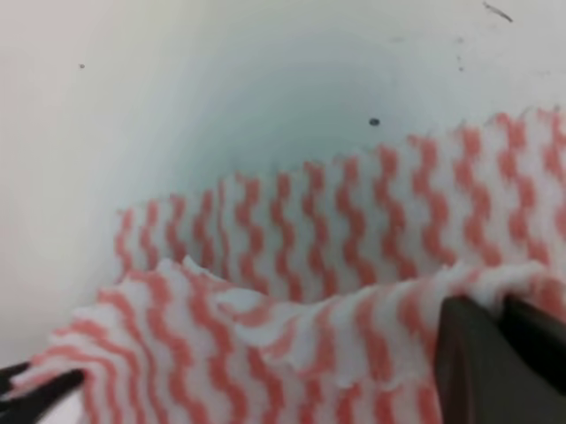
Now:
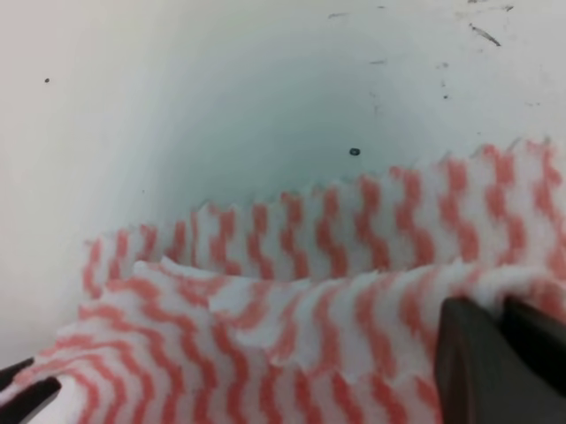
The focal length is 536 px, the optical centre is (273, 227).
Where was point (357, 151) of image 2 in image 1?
[377, 121]
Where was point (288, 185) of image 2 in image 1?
[310, 154]
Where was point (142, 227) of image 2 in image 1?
[172, 197]
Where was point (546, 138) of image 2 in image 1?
[556, 106]
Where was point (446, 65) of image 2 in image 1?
[461, 40]
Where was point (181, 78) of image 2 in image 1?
[208, 57]
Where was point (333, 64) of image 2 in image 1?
[354, 41]
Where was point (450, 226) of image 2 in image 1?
[465, 188]
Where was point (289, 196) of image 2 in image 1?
[311, 165]
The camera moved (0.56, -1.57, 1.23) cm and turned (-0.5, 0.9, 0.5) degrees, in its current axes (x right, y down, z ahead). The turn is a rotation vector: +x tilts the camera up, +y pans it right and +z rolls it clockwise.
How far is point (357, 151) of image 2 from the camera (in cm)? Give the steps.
Same point in image 1: (377, 121)
Lens distortion: small
With the camera's turn undone = (377, 121) rotated by (0.5, -0.9, -0.5) degrees = (368, 116)
Parallax in y = 116 - 151 = -35 px
Pixels from centre = 116 - 227 = -111 px
Depth = (focal length * move down - pixels from centre * move ahead) / parallax = (536 * (-1.57) - (-111) * 1.23) / (-35) = (-841.52 - (-136.53)) / (-35) = -704.99 / (-35) = 20.1 cm
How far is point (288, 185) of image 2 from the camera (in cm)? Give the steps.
Same point in image 1: (310, 154)
Lens distortion: small
With the camera's turn undone = (310, 154) rotated by (0.5, -0.9, -0.5) degrees = (301, 149)
Parallax in y = 149 - 185 = -36 px
Pixels from centre = 149 - 227 = -78 px
Depth = (focal length * move down - pixels from centre * move ahead) / parallax = (536 * (-1.57) - (-78) * 1.23) / (-36) = (-841.52 - (-95.94)) / (-36) = -745.58 / (-36) = 20.7 cm
